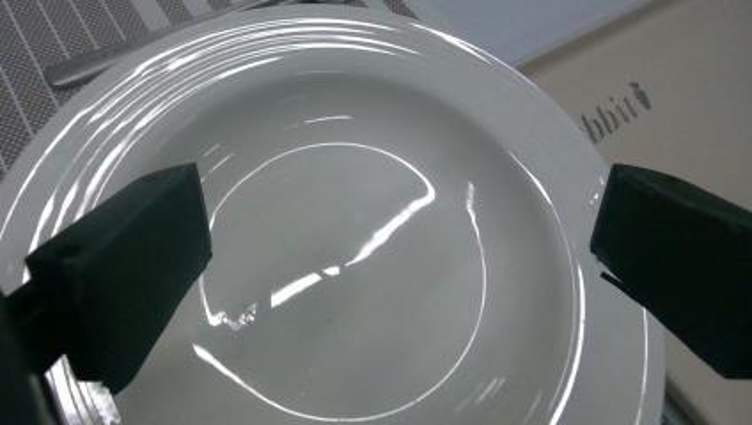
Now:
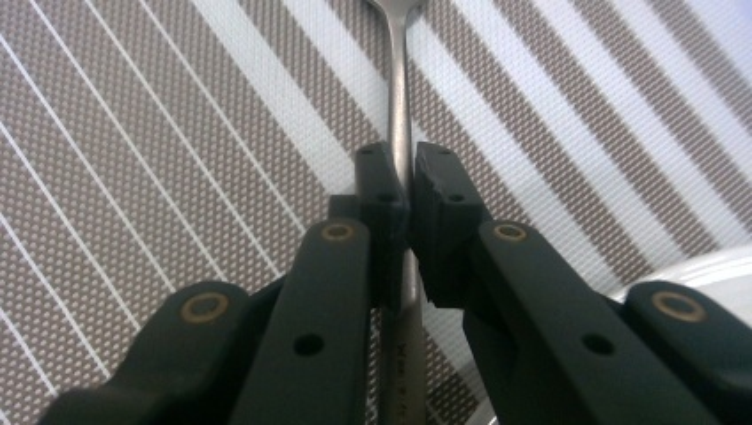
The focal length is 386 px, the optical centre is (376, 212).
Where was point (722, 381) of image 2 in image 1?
on the gripper
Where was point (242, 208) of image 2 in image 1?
[89, 23]
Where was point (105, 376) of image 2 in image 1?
out of view
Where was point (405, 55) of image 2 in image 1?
out of view
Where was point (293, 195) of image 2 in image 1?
[123, 22]
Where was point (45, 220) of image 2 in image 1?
out of view
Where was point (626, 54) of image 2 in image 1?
out of view
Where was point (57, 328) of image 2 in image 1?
out of view
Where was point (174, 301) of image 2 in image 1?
on the gripper
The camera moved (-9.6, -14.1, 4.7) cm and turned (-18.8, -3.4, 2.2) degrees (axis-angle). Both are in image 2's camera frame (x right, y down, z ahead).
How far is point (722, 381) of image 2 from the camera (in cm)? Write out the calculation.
Match in image 1: it moves with the camera, so can't triangulate
Depth by eye ≈ 5.0 cm
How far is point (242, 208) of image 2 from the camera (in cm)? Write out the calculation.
Match in image 1: (89, 23)
Lens distortion: small
Without the rotation = (89, 23) rotated by (18.8, 3.4, -2.2) degrees = (47, -142)
Disparity in y = -142 − 208 = -350 px
Pixels from centre = -142 − 212 = -354 px
Depth = (focal length × move down − pixels from centre × move ahead) / disparity = (386 × (-14.1) − (-354) × 4.7) / (-350) = (-5442.6 − (-1663.8)) / (-350) = -3778.8 / (-350) = 10.8 cm
